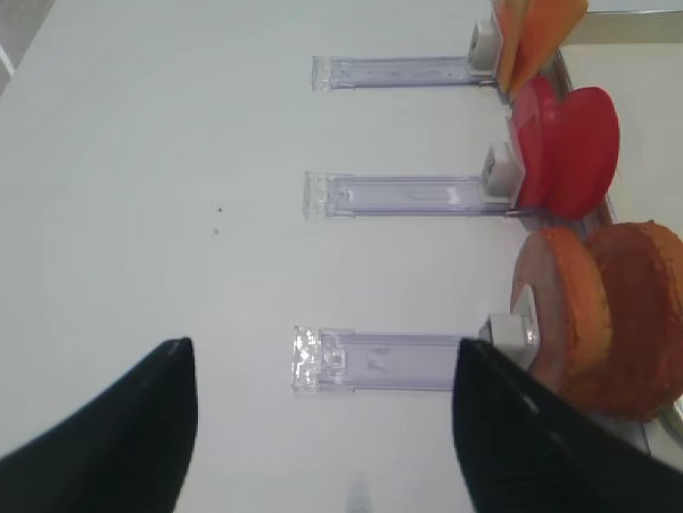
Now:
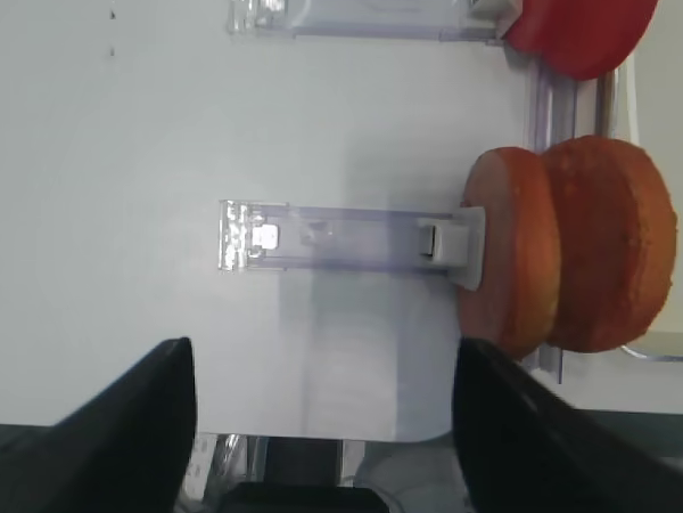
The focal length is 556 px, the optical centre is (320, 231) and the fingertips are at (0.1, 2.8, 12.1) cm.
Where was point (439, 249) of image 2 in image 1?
[498, 335]
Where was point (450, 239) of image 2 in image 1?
[505, 326]
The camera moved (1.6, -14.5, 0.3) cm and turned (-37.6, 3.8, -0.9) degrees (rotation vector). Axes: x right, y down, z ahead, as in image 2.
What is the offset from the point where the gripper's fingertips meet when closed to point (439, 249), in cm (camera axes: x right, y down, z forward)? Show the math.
Same point in image 1: (498, 335)
Lens distortion: small
Without the rotation = (498, 335) rotated by (37.6, -3.8, 0.9) degrees = (474, -48)
Parallax in y = -48 - 249 = -297 px
Pixels from centre = -48 - 231 = -279 px
Depth = (focal length * move down - pixels from centre * move ahead) / parallax = (556 * (-14.5) - (-279) * 0.3) / (-297) = (-8062 - (-83.7)) / (-297) = -7978.3 / (-297) = 26.9 cm
Right of the camera = (x - centre x) * depth / focal length = (439 - 320) * 26.9 / 556 = 5.8 cm
Down from the camera = (y - centre y) * depth / focal length = (249 - 231) * 26.9 / 556 = 0.9 cm
Offset = (right, down, depth) - fingertips = (5.8, 0.9, 26.9) - (0.1, 2.8, 12.1) = (5.7, -1.9, 14.8) cm
Between the fingers? no
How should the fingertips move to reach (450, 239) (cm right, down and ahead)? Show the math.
Same point in image 1: (505, 326)
Lens distortion: small
Without the rotation = (505, 326) rotated by (37.6, -3.8, 0.9) degrees = (483, -58)
Parallax in y = -58 - 239 = -297 px
Pixels from centre = -58 - 231 = -289 px
Depth = (focal length * move down - pixels from centre * move ahead) / parallax = (556 * (-14.5) - (-289) * 0.3) / (-297) = (-8062 - (-86.7)) / (-297) = -7975.3 / (-297) = 26.9 cm
Right of the camera = (x - centre x) * depth / focal length = (450 - 320) * 26.9 / 556 = 6.3 cm
Down from the camera = (y - centre y) * depth / focal length = (239 - 231) * 26.9 / 556 = 0.4 cm
Offset = (right, down, depth) - fingertips = (6.3, 0.4, 26.9) - (0.1, 2.8, 12.1) = (6.2, -2.4, 14.8) cm
Between the fingers? no
